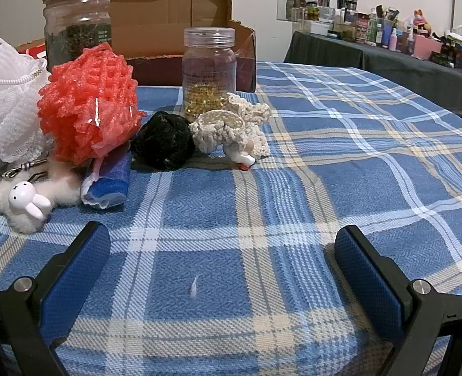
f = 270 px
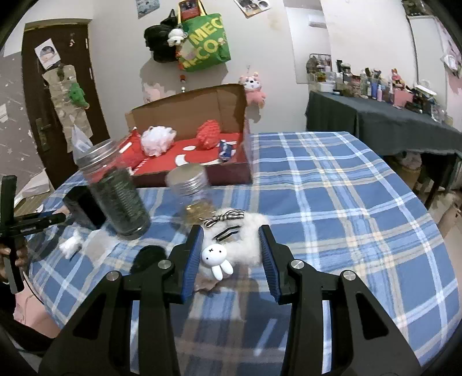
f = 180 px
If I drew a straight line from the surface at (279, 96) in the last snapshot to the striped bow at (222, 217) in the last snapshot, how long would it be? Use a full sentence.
The segment joining the surface at (279, 96) in the last snapshot and the striped bow at (222, 217) in the last snapshot has a length of 125.8 centimeters.
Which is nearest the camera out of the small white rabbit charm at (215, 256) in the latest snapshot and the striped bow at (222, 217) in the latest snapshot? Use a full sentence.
When the small white rabbit charm at (215, 256) in the latest snapshot and the striped bow at (222, 217) in the latest snapshot are compared by distance to the camera, the closer is the small white rabbit charm.
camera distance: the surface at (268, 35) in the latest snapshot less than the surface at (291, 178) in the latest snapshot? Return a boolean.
False
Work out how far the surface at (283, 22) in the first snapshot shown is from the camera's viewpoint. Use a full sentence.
The distance between the camera and the surface at (283, 22) in the first snapshot shown comes out to 119.2 centimeters.
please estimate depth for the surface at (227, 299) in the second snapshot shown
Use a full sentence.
The surface at (227, 299) in the second snapshot shown appears at a camera distance of 13.1 centimeters.
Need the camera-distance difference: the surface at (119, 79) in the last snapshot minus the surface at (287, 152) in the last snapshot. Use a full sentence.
Relative to the surface at (287, 152) in the last snapshot, the surface at (119, 79) in the last snapshot is further back by 80.7 centimeters.
